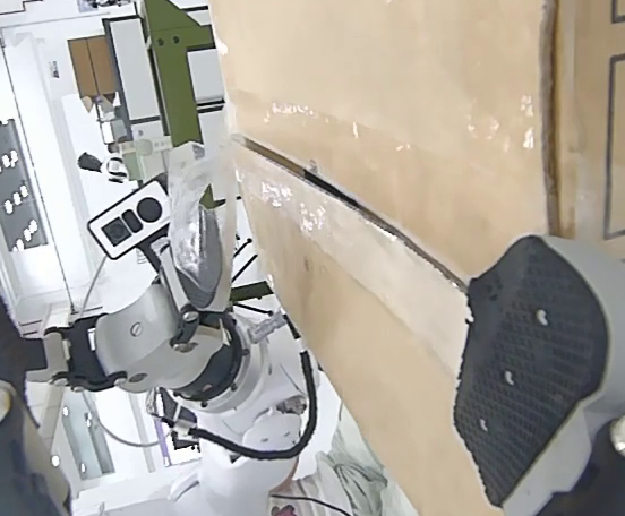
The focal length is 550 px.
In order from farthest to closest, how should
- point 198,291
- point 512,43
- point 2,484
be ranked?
point 198,291
point 512,43
point 2,484

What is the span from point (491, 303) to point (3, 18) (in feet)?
25.251

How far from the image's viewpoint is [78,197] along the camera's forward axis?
6525 millimetres

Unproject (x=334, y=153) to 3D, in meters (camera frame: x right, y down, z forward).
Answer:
(0.006, -0.036, 0.186)

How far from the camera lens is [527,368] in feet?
0.284

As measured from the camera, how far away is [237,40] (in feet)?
0.910

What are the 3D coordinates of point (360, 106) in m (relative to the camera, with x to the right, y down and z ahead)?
(0.013, -0.044, 0.155)

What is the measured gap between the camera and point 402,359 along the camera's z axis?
0.595 feet

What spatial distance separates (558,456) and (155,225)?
32.2 centimetres

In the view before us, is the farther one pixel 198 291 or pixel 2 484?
pixel 198 291

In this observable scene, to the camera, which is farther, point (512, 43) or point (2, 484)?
point (512, 43)

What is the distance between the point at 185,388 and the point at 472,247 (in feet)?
0.905

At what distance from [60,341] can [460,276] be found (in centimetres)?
25.8

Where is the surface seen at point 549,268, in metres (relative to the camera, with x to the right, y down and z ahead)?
(0.037, 0.002, 0.086)

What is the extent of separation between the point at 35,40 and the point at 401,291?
7357 millimetres

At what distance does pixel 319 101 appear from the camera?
184mm

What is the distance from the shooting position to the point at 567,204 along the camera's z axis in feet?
0.307

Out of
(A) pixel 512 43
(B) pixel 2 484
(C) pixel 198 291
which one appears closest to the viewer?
(B) pixel 2 484

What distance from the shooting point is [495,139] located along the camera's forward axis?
10.3 centimetres

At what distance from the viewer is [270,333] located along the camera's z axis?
40.5 cm

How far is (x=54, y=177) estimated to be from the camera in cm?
649.7

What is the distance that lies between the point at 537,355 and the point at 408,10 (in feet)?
0.254
